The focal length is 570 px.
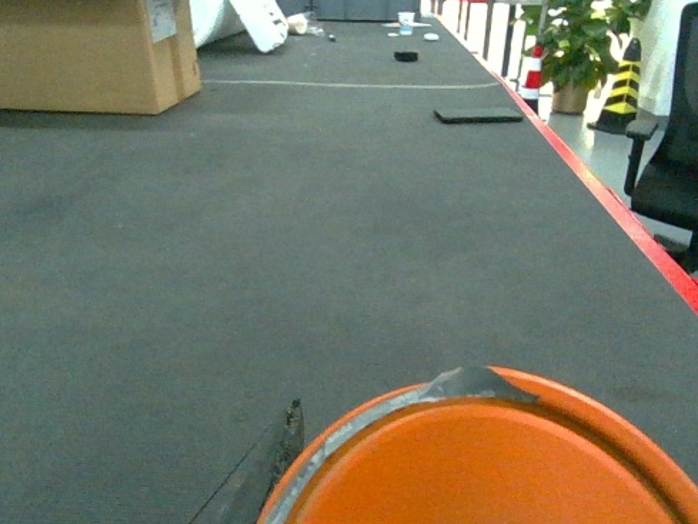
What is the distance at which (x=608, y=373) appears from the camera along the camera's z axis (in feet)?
1.532

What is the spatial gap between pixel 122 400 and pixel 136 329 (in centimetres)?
9.8

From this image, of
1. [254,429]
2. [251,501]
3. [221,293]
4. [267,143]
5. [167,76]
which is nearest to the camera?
[251,501]

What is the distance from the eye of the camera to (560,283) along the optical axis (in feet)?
1.972

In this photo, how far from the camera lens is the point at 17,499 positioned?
1.144 ft

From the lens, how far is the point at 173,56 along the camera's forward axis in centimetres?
125.3

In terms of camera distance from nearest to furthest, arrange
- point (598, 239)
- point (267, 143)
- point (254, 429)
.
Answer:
point (254, 429) < point (598, 239) < point (267, 143)

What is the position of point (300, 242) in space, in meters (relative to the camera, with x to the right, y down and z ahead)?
(-0.057, -0.023, 0.679)

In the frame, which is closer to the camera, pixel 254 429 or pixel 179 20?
pixel 254 429

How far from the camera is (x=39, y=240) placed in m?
0.679

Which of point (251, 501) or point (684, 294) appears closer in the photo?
point (251, 501)

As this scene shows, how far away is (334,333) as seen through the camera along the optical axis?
511 millimetres

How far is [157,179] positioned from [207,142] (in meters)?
0.196

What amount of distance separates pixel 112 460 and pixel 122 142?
78.0 cm

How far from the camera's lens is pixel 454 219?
75.0cm

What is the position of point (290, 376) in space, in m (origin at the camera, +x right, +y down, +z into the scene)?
(-0.047, 0.093, 0.457)

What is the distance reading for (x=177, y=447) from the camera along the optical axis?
388mm

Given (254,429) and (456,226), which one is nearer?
(254,429)

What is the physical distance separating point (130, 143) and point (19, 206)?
300 mm

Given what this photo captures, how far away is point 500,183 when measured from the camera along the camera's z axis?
87.6 cm

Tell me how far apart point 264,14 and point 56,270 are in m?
1.585

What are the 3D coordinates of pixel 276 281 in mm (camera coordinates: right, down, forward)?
(-76, 22, 594)

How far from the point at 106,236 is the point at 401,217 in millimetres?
366
